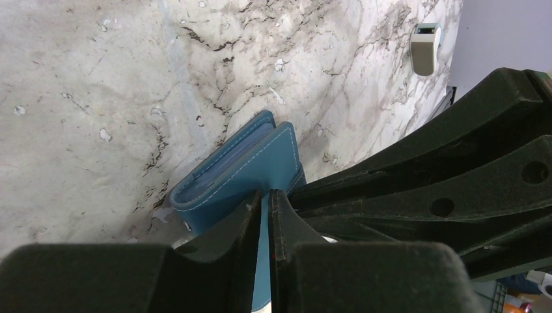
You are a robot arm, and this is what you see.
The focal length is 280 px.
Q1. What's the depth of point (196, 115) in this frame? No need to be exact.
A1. 13 centimeters

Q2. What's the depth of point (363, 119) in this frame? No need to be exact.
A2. 28 centimeters

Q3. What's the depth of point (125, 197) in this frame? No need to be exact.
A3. 11 centimeters

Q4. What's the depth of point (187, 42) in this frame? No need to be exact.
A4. 11 centimeters

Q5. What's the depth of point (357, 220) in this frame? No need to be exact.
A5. 14 centimeters

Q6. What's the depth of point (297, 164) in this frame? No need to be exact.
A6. 17 centimeters

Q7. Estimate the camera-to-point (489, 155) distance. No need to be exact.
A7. 12 centimeters

